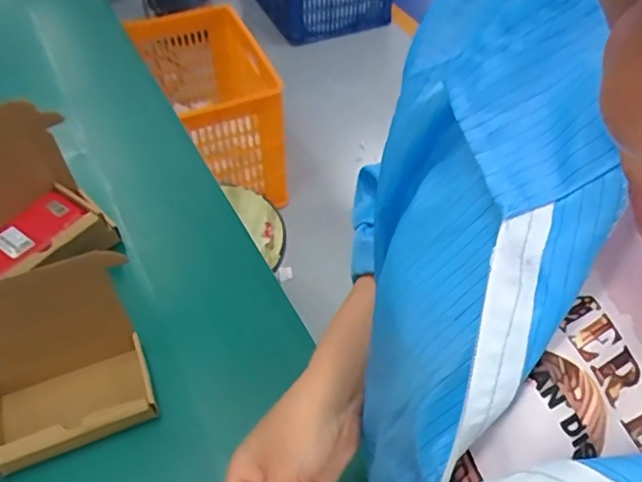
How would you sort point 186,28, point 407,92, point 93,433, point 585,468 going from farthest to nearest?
1. point 186,28
2. point 93,433
3. point 407,92
4. point 585,468

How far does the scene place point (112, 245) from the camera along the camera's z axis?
669 millimetres

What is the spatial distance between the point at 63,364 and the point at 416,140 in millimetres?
445

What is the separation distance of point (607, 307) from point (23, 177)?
2.187 ft

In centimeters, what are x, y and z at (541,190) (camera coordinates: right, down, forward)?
(7.4, -1.7, 19.2)

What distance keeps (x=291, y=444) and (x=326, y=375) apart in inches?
1.85

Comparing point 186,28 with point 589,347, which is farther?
point 186,28

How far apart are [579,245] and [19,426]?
525mm

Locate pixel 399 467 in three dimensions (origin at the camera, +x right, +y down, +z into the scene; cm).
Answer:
(3.9, 11.3, 29.1)

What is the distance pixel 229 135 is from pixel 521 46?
1.540 meters

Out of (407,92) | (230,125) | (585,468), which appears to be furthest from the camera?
(230,125)

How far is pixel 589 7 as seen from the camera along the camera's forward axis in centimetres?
19.6

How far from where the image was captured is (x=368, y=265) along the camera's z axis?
0.406 metres

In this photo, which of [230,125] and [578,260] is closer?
[578,260]

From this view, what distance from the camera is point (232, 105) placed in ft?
5.430

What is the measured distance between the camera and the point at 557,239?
0.608 ft

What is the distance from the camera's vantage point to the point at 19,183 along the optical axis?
0.691 metres

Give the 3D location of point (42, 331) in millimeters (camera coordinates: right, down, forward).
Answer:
(-248, 81, 533)

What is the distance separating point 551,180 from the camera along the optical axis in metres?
0.191

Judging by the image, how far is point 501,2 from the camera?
0.226 metres

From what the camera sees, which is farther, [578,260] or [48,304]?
[48,304]

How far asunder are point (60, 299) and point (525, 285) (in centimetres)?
44.3

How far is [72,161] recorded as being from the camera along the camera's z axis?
2.864 feet
